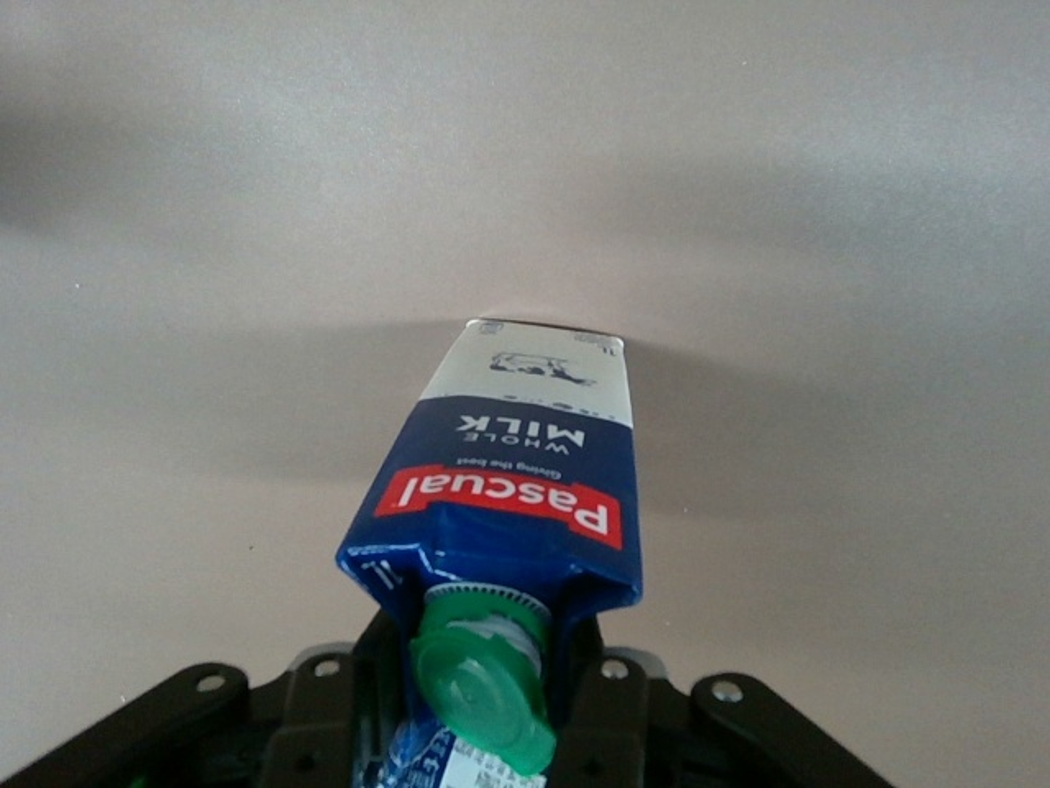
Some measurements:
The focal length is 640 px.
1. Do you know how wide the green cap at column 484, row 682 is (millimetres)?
My estimate is 27 millimetres.
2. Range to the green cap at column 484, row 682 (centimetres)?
The camera is 12.4 centimetres from the green cap at column 484, row 682.
